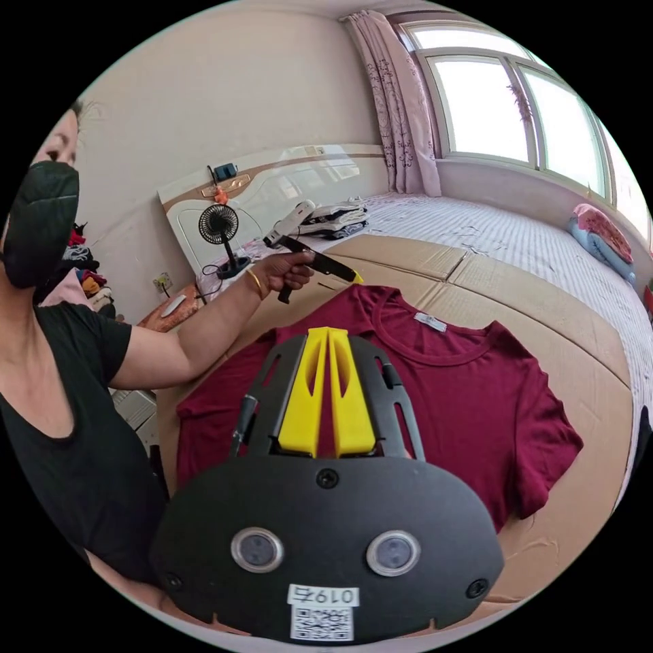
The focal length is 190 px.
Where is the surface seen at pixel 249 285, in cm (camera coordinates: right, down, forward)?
(-17.6, -10.6, 41.2)

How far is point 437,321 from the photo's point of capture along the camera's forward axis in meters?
0.368

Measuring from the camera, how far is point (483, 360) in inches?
10.91

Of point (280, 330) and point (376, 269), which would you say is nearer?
point (280, 330)

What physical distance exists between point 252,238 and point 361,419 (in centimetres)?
145.0

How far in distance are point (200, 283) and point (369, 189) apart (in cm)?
191.2

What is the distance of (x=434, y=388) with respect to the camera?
0.890ft

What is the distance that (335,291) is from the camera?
560 mm

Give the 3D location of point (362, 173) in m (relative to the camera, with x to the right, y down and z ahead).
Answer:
(0.383, -1.670, 1.596)

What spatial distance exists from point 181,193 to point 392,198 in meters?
1.881

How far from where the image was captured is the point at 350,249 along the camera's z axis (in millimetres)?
785

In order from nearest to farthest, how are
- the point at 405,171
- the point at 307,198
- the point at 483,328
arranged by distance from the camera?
the point at 483,328 → the point at 307,198 → the point at 405,171

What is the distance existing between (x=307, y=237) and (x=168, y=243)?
101.1cm

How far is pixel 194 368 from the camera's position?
38.7 centimetres

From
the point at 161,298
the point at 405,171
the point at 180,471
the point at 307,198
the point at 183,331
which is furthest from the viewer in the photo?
the point at 405,171

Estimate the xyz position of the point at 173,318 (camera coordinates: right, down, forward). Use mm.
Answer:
(-788, -67, 800)

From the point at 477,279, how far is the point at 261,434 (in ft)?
2.136

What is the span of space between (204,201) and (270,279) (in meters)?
1.131

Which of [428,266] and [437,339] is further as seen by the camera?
[428,266]

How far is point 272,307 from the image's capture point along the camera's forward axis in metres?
0.575

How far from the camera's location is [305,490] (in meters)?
0.041

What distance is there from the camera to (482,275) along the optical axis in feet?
1.525

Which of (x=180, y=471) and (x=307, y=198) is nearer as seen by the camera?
(x=180, y=471)
